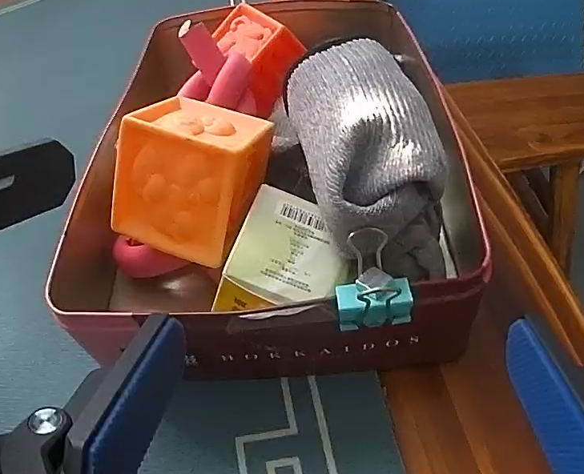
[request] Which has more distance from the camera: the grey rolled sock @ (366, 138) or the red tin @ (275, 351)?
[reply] The red tin sits farther back.
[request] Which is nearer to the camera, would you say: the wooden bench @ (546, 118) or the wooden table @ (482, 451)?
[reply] That's the wooden table.
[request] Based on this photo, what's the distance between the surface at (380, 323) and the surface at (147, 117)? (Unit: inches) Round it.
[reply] 5 in
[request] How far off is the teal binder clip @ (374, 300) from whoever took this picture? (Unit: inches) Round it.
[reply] Looks like 6 in.
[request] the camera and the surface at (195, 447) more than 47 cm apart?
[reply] Nope
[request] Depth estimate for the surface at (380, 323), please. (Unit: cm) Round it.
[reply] 18 cm from the camera.
